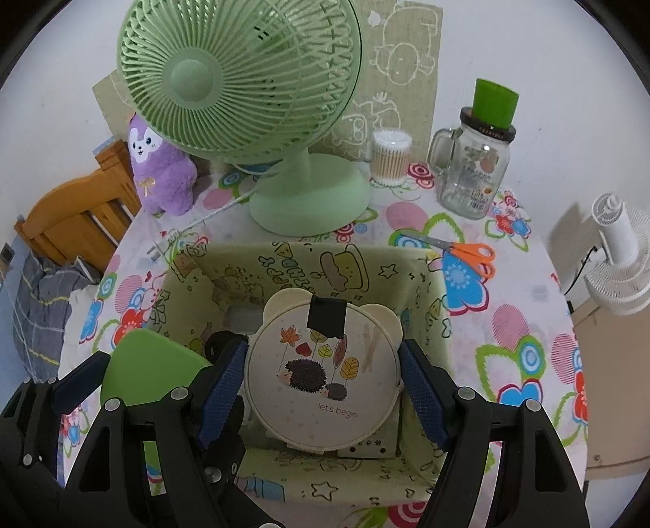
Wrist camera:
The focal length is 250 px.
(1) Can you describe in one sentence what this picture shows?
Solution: A black gripper reaches towards a round hedgehog-decorated object in a cartoon-print fabric box, with a green fan, a purple plush toy, a glass jar mug, orange-handled scissors and a tub of cotton swabs around it.
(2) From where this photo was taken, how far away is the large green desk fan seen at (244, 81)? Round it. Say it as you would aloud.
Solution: twelve centimetres
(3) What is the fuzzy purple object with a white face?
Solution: It is a purple plush toy.
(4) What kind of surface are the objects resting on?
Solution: They are on a table covered with a white cloth printed with colourful flowers.
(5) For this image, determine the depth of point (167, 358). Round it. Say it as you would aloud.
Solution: eleven centimetres
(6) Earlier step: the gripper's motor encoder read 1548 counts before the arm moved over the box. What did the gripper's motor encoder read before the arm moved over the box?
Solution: It read 1548 counts.
